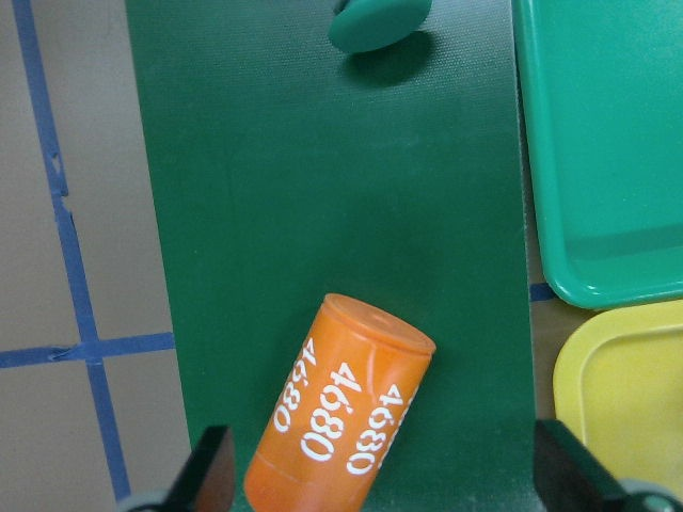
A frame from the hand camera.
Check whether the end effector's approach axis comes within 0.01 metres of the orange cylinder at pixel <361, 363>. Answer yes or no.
no

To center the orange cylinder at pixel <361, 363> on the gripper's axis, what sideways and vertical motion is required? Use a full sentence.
To line the gripper up with the orange cylinder at pixel <361, 363> in its own frame, it should move 0.6 centimetres to the left and 2.2 centimetres up.

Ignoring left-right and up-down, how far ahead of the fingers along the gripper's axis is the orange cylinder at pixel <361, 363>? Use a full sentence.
The remaining forward travel before the fingers are even with the orange cylinder at pixel <361, 363> is 0.5 centimetres.

